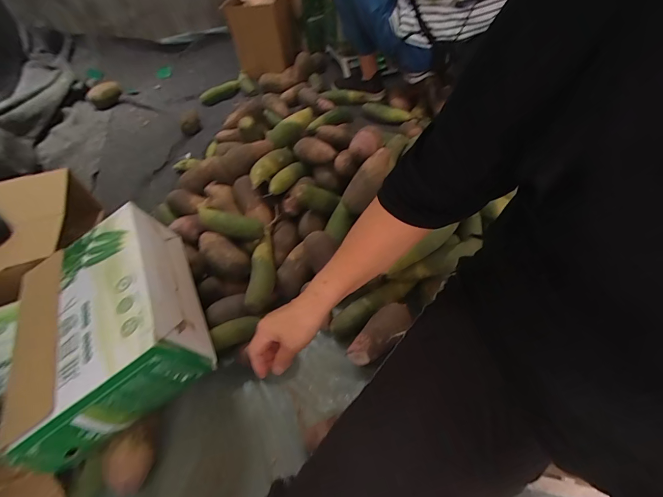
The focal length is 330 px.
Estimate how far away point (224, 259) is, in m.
0.748
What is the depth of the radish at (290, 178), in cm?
86.7
